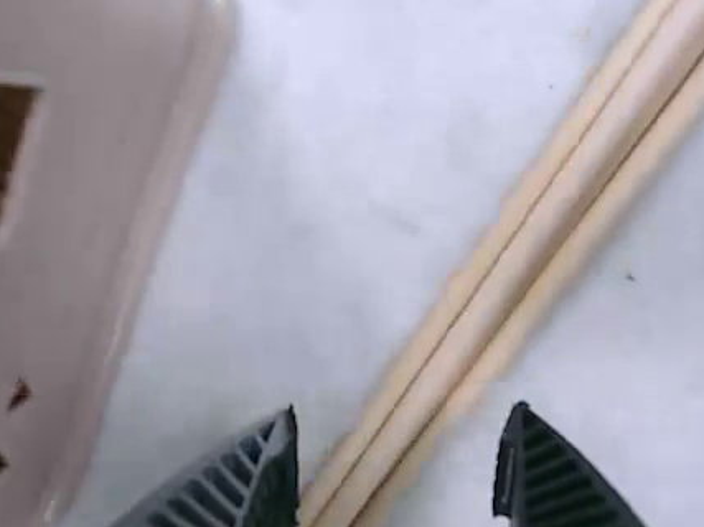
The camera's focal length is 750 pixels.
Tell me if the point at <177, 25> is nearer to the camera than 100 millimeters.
no
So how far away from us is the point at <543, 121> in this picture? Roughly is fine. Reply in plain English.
The camera's distance to the point at <543, 121> comes out to 136 millimeters.
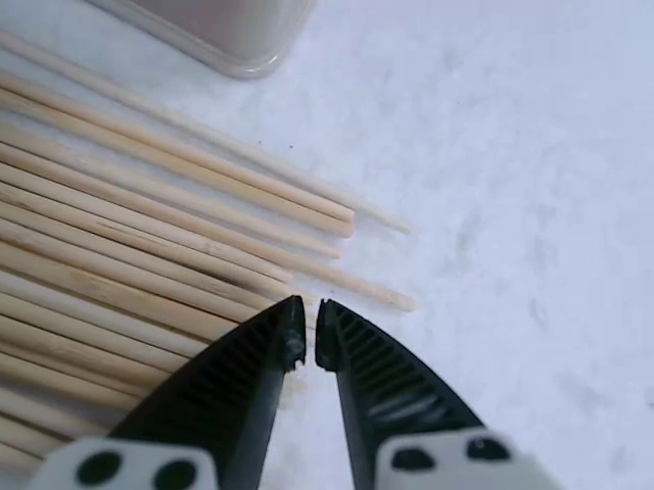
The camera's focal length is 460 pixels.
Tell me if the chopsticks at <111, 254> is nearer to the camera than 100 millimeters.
no
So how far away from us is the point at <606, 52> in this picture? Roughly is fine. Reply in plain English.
The camera's distance to the point at <606, 52> comes out to 249 millimeters.
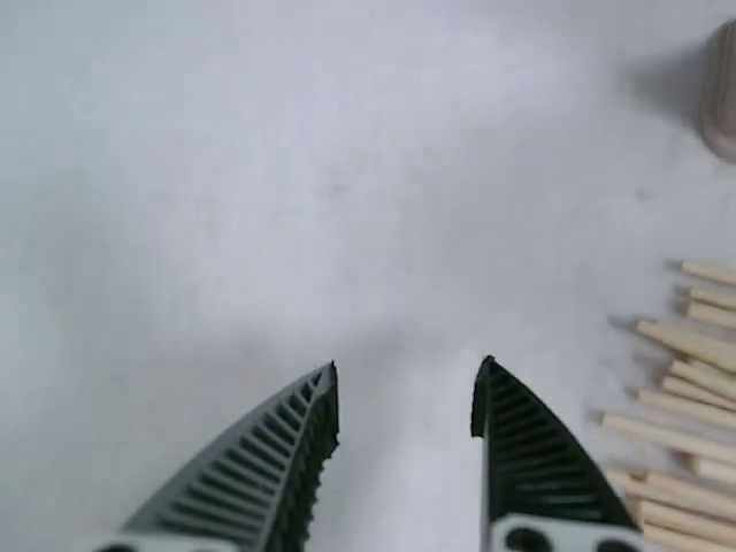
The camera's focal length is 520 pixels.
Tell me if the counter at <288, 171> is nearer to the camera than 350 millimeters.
yes
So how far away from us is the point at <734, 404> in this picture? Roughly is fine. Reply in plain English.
The camera's distance to the point at <734, 404> comes out to 138 millimeters.
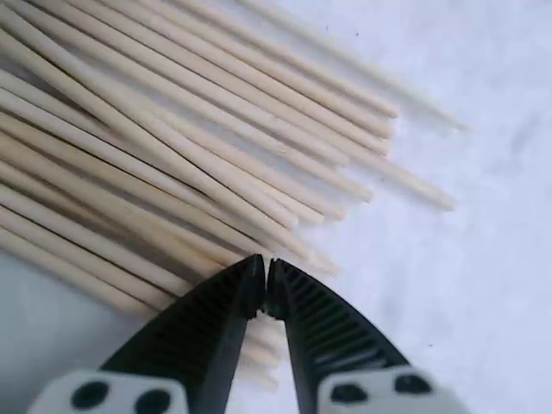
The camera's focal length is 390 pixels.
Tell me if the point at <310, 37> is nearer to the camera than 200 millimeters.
yes
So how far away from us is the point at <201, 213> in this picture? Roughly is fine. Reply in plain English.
The camera's distance to the point at <201, 213> comes out to 139 millimeters.
